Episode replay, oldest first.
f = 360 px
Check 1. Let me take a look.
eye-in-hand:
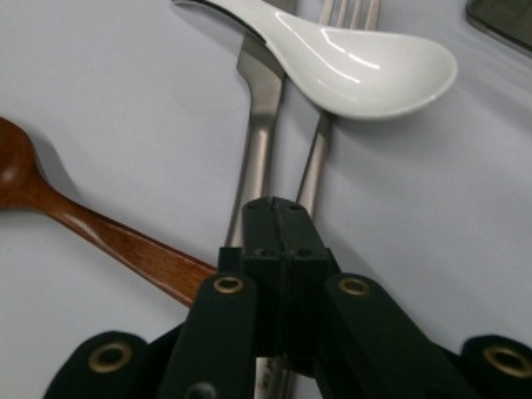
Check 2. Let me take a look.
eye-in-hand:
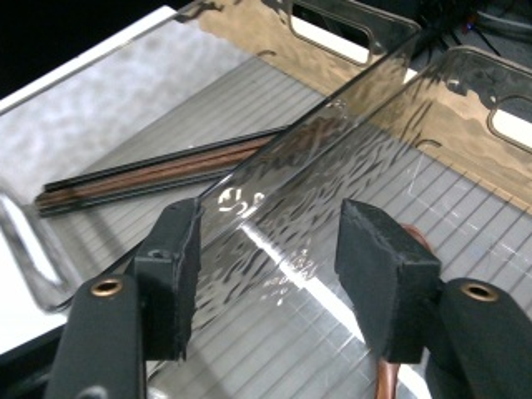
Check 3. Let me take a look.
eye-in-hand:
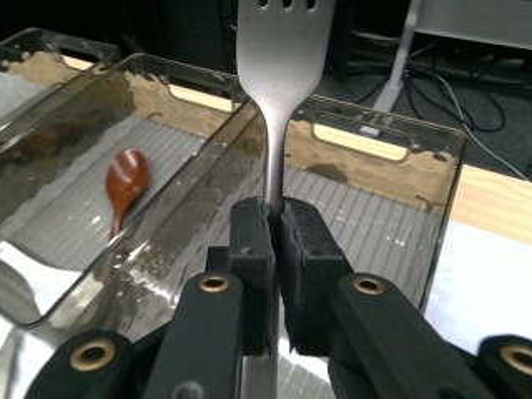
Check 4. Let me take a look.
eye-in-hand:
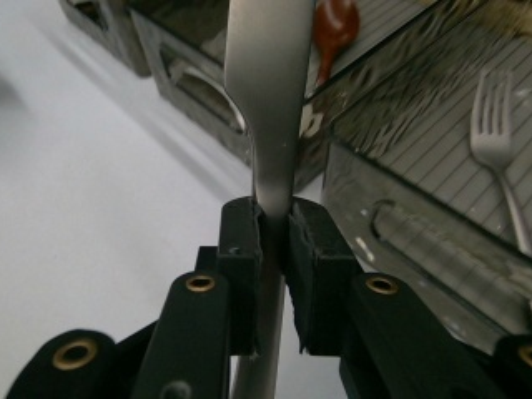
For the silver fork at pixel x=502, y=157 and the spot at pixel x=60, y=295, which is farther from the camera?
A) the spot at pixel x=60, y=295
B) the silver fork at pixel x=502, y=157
B
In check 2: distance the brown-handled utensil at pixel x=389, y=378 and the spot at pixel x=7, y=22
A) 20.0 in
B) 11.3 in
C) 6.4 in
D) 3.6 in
A
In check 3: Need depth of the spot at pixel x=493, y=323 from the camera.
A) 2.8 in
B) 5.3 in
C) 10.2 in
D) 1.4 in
C
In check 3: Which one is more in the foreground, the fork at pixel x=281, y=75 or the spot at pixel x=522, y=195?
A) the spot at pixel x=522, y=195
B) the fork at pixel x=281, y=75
B
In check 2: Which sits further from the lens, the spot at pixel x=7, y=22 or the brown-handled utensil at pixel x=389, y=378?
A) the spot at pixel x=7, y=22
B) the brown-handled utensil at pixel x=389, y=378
A
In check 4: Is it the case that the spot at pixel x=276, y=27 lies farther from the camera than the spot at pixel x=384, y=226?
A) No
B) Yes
A
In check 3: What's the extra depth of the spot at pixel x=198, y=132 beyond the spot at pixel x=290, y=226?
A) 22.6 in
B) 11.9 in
B
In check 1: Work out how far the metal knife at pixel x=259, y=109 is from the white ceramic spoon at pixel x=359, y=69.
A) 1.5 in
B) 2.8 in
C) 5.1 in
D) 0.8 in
A
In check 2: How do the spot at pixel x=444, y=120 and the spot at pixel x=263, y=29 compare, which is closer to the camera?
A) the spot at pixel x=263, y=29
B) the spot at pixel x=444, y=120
B
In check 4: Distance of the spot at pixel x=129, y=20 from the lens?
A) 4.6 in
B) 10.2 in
B
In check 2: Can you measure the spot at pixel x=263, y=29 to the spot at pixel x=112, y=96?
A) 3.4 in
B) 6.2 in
B
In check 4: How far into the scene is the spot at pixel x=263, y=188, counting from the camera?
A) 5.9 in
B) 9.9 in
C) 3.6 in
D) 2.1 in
C
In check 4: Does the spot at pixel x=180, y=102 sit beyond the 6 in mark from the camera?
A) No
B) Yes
B
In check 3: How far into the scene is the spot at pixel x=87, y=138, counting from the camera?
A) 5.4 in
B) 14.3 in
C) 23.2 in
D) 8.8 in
B
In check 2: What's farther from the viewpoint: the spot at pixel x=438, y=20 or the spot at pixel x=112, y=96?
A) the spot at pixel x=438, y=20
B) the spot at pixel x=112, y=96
A
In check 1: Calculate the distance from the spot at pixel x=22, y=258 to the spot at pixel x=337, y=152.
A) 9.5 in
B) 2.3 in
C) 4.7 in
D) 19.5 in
C
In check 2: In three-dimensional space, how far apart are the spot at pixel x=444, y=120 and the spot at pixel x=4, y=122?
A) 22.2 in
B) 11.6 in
B
